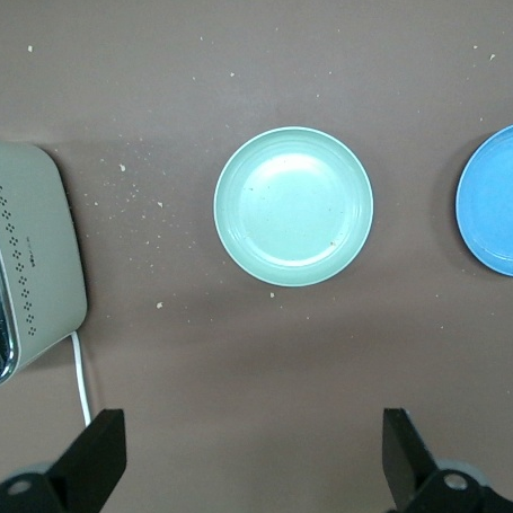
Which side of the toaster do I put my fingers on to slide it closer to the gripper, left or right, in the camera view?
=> Left
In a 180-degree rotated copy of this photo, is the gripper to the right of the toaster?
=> No
